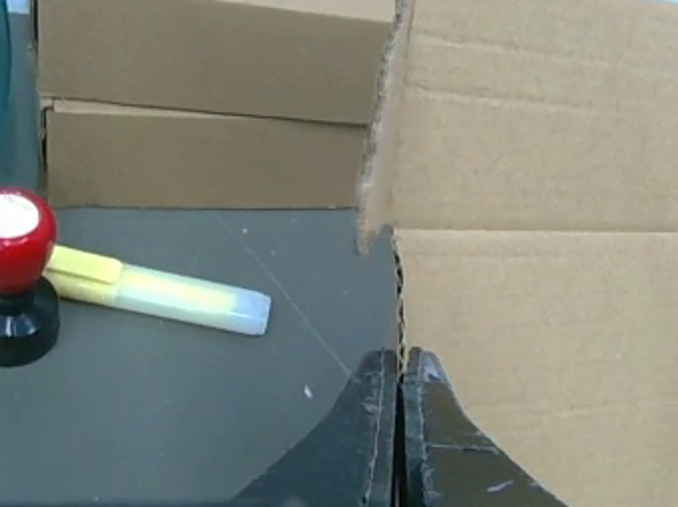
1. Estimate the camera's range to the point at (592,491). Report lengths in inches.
8.5
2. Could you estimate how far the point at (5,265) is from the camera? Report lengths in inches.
12.1
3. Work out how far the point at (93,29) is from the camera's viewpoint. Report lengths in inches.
14.1
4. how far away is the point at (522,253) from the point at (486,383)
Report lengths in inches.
1.3
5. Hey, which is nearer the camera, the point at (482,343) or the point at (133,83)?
point at (482,343)
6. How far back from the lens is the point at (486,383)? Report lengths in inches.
7.7
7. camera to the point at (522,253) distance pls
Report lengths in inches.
7.5
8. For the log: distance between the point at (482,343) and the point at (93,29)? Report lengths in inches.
9.9
